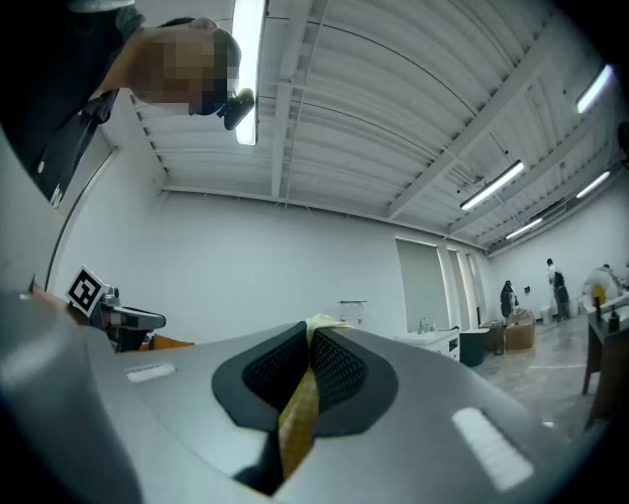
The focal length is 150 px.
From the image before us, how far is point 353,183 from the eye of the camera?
201.2 centimetres

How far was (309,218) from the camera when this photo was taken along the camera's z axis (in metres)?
2.297

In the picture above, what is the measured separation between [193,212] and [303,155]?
1823 mm

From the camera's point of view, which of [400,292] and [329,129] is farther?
[400,292]

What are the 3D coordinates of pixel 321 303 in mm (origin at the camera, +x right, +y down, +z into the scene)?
(87, 642, 1845)

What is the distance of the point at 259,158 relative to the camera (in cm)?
166.7

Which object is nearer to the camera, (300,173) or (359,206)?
(300,173)

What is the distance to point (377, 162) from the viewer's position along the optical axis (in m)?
1.641

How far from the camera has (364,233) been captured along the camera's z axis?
2413mm

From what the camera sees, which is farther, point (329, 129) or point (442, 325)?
point (442, 325)

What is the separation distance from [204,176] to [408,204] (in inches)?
121.03

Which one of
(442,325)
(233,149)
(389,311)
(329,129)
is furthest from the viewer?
(442,325)

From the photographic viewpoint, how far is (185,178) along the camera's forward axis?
71.65 inches

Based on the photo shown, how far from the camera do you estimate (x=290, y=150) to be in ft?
5.171

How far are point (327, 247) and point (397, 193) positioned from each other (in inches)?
54.43

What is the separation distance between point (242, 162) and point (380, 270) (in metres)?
2.455

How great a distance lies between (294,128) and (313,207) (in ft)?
3.668

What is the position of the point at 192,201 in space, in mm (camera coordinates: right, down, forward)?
(-1951, -803, 1995)

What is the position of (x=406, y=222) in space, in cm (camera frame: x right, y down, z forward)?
(166.1, -52.9, 249.0)

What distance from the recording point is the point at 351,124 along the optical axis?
124.6 centimetres

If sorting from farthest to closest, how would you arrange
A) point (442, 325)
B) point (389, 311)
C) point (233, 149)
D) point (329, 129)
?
point (442, 325)
point (389, 311)
point (233, 149)
point (329, 129)

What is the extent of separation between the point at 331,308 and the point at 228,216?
1.920 metres

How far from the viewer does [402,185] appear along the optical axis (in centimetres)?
194.0
